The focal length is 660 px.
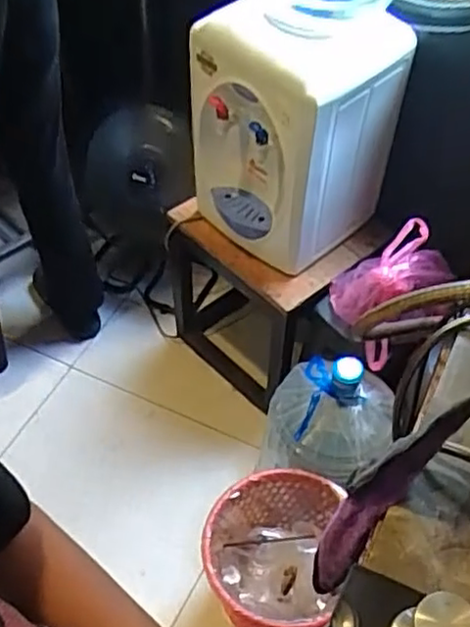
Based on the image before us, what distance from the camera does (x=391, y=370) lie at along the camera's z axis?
1.439 meters

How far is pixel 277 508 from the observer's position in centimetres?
135.0

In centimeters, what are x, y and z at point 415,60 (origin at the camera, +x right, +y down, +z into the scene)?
(33.5, -44.9, 131.6)

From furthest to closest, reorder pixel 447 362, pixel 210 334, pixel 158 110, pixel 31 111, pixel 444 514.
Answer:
pixel 210 334 → pixel 158 110 → pixel 31 111 → pixel 447 362 → pixel 444 514

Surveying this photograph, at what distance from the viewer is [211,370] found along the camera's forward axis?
1.857 meters

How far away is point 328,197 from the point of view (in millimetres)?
1441

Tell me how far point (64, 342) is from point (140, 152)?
547mm

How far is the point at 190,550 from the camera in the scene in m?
1.497

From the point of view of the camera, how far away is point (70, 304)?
1.950 m

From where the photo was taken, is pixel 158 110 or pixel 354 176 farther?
pixel 158 110

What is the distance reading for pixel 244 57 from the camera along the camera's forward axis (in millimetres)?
1225

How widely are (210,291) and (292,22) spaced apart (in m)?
0.959

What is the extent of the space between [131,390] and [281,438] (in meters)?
0.660

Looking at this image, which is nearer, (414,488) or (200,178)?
(414,488)

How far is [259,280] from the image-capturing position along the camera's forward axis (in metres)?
1.479

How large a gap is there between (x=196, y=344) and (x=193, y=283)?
9.85 inches

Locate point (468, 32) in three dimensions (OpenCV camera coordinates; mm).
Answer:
(424, -489, 1297)

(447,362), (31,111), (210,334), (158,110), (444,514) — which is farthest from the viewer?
(210,334)

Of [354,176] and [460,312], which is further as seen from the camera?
[354,176]

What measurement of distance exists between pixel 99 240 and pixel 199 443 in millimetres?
659

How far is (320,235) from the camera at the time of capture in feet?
4.919

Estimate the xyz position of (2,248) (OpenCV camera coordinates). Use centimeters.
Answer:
(-64.7, -16.4, 195.9)

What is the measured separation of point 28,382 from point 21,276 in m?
0.352
